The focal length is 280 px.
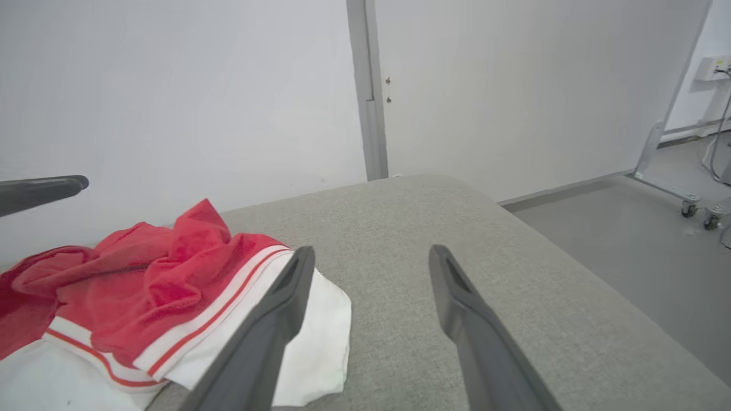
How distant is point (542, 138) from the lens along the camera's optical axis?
77.7 centimetres

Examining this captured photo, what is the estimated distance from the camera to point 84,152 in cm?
43.0

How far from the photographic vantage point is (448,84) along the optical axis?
0.612m

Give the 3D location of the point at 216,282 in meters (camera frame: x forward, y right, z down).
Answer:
(0.211, -0.111, 0.059)

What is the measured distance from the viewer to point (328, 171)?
576 mm

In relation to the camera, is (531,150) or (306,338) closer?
(306,338)

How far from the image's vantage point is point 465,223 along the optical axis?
12.95 inches

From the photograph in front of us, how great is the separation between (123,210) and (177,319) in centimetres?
44.2

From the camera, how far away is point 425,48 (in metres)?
0.560

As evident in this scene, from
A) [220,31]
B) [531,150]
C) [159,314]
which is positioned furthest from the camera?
[531,150]

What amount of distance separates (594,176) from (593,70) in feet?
1.247

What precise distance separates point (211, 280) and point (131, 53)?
15.90 inches

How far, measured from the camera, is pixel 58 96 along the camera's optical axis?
0.388m

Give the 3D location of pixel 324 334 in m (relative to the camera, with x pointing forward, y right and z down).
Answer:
(0.203, -0.029, 0.093)

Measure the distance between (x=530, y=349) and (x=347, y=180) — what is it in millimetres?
458

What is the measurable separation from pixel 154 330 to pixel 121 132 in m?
0.418

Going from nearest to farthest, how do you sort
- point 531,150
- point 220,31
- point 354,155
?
point 220,31 < point 354,155 < point 531,150

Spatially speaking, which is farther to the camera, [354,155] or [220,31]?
[354,155]

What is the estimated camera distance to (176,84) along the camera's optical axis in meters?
0.429

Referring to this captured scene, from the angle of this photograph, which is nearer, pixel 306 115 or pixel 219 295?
pixel 219 295

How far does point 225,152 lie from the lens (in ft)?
1.636

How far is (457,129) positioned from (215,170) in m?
0.534

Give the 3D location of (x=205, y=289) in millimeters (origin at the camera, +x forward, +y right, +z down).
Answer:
(204, -116, 62)
